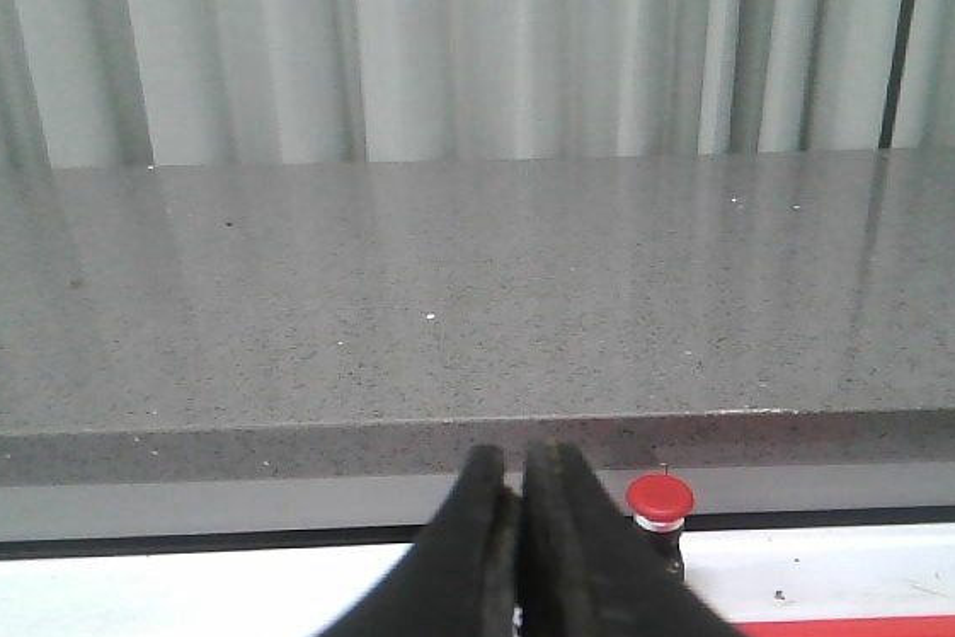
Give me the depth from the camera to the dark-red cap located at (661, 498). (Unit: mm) 487
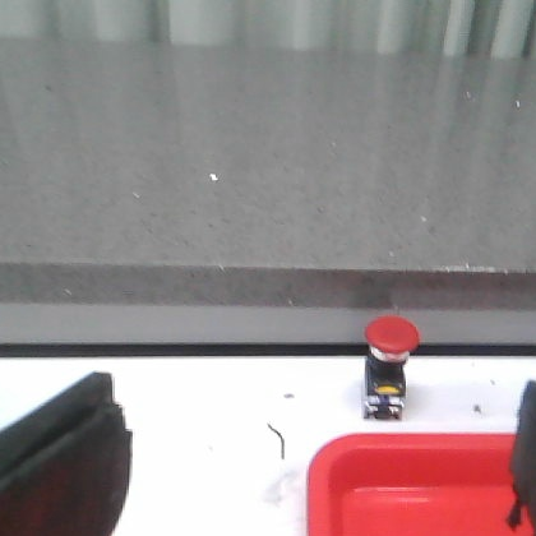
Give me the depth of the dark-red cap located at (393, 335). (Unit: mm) 451
